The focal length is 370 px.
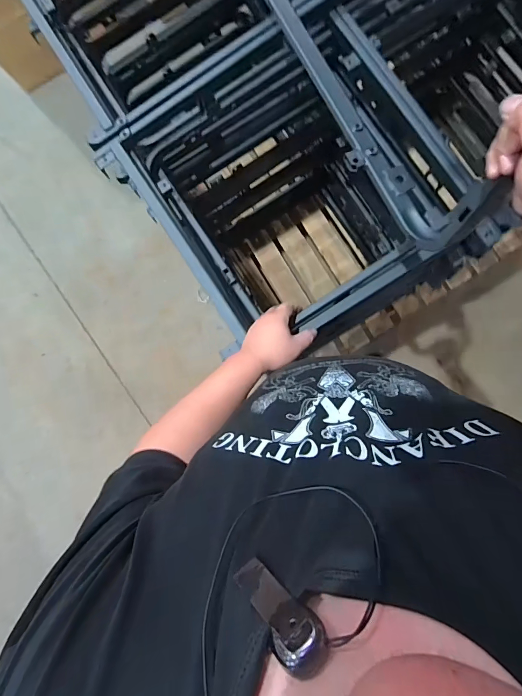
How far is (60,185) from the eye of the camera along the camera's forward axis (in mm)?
1741

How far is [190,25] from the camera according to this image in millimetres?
1169

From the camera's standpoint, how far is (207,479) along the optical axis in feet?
0.987

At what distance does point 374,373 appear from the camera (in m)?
0.401

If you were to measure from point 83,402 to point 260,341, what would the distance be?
4.383ft

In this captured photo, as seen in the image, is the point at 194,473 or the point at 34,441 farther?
the point at 34,441

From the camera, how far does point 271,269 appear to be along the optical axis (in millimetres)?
1401

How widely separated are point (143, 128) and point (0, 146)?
5.009ft

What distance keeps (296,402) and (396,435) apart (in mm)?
103

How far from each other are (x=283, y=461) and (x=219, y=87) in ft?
2.528

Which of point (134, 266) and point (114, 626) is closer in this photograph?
point (114, 626)

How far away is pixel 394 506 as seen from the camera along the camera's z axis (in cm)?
24.1

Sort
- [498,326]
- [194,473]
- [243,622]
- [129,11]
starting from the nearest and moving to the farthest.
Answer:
[243,622] < [194,473] < [129,11] < [498,326]

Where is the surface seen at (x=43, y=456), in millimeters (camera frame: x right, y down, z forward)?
(-862, 433, 1478)

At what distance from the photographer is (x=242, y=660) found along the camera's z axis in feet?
0.583

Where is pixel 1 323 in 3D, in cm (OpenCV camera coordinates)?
(-118.0, -11.1, 169.4)

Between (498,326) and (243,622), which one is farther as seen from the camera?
(498,326)

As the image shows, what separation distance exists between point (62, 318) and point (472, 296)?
171.0 centimetres

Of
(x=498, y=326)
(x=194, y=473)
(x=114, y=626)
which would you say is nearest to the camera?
(x=114, y=626)

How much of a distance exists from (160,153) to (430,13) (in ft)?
2.828

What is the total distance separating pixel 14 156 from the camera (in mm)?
1762

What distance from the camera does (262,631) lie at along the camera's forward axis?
18.0 centimetres

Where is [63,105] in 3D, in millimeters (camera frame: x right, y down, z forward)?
(-889, -1095, 1677)
